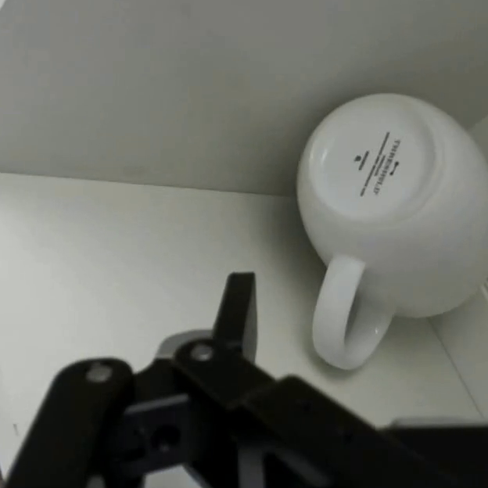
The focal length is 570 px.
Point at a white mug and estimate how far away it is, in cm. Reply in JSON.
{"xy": [418, 232], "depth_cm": 25.6}
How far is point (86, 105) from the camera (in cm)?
18.3
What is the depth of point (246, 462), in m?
0.10
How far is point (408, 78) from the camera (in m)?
0.27
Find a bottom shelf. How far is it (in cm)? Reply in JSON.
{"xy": [113, 264], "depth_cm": 20.9}
